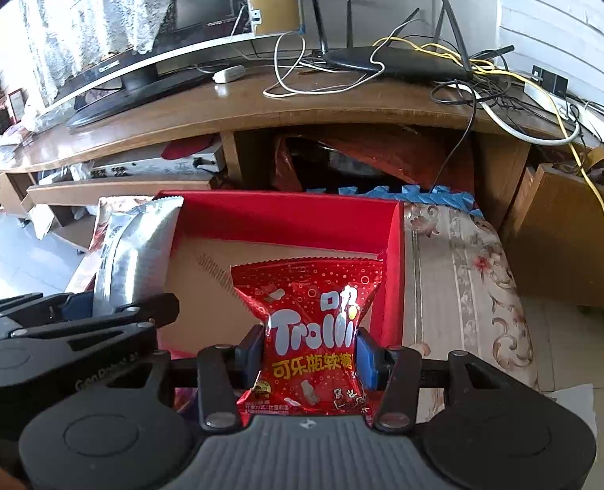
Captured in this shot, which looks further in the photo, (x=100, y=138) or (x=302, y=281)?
(x=100, y=138)

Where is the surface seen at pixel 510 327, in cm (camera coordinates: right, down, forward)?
(20.6, 7.7, 22.9)

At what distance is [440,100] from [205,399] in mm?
378

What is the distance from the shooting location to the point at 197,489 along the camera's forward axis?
0.109 ft

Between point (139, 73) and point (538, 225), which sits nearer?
point (538, 225)

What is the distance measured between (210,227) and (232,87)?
25.7cm

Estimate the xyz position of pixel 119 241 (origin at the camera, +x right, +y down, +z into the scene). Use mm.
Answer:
(-113, -4, 158)

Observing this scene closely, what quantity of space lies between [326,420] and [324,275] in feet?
0.305

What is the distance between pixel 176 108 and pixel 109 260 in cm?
34.3

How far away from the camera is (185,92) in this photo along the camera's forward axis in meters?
0.477

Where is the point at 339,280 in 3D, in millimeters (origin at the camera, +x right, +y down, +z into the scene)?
(19, 18, 143)

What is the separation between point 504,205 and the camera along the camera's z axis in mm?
396

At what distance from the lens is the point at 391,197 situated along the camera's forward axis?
0.391 meters

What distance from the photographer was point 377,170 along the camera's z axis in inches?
17.03

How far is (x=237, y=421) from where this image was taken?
0.054 m

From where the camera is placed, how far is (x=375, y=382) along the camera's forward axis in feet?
0.302

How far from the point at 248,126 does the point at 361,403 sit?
309 millimetres

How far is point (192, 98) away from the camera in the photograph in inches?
16.88

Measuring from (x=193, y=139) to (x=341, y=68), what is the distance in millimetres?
262

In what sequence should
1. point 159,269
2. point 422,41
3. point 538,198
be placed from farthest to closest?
point 422,41
point 538,198
point 159,269

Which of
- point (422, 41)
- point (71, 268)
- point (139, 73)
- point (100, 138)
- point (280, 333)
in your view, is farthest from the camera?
point (71, 268)

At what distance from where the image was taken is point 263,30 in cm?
41.2

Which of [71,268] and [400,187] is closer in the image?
[400,187]
